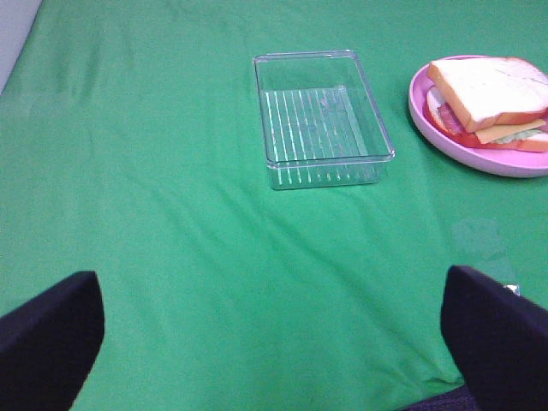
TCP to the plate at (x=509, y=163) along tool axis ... 32.8 cm.
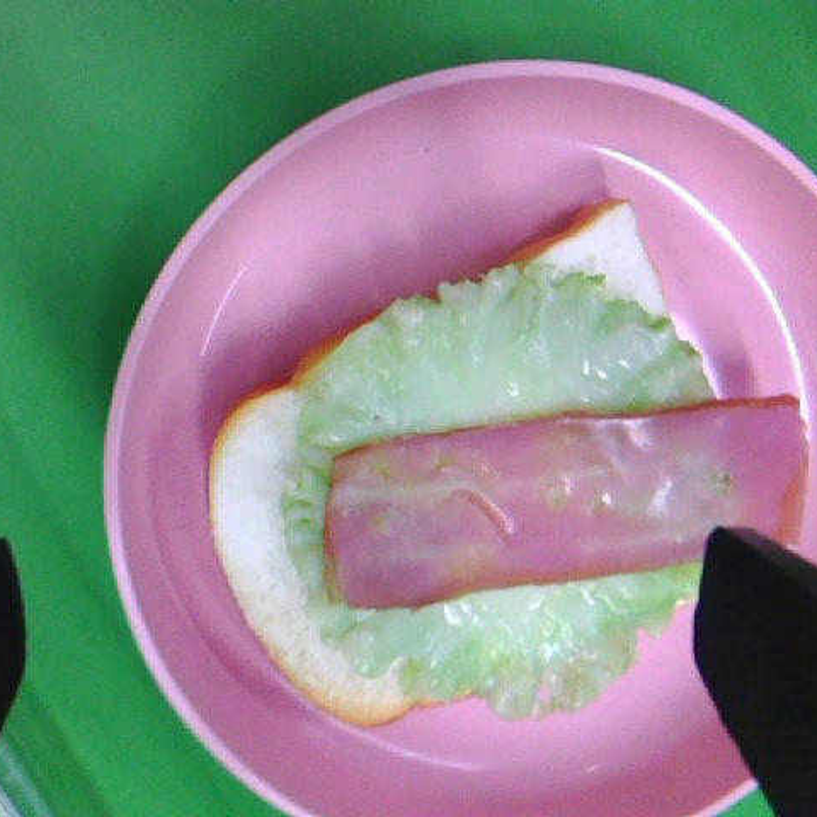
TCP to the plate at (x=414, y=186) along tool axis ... 12.1 cm.
